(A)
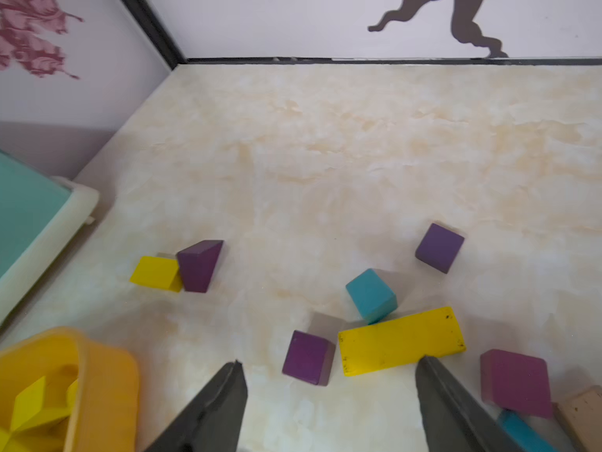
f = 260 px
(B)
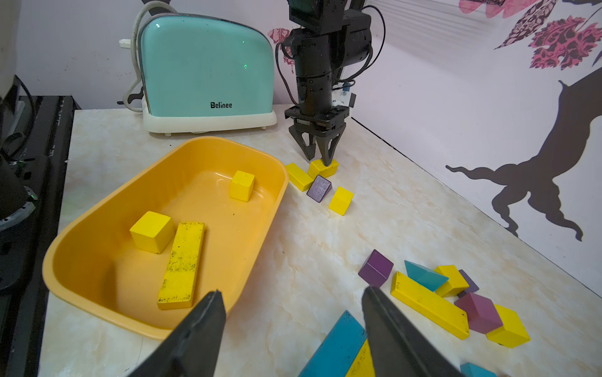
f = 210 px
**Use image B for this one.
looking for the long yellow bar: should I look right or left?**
Right.

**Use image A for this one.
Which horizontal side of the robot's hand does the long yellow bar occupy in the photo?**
Right.

